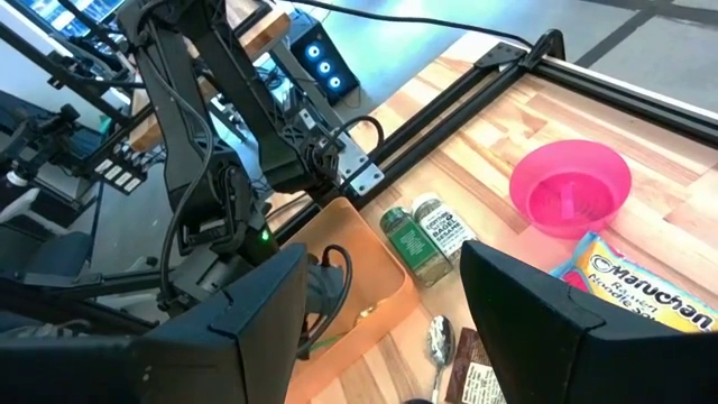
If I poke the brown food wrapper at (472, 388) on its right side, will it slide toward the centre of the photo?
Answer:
yes
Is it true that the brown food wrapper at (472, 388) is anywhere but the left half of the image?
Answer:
yes
